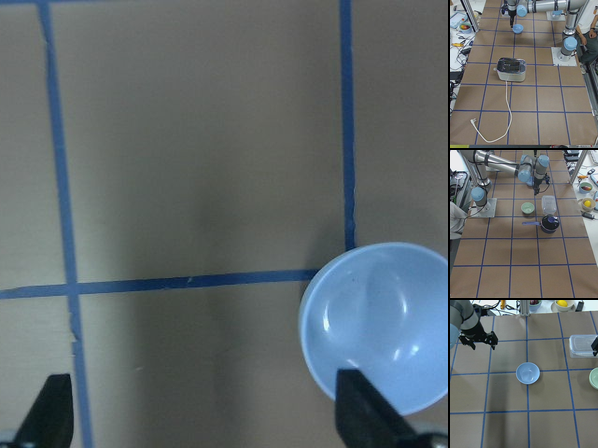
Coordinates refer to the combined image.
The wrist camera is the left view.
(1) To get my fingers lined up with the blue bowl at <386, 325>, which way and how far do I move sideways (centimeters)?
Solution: It comes to 17 cm right.
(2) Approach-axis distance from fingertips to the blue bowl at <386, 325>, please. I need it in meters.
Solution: 0.21 m or so.
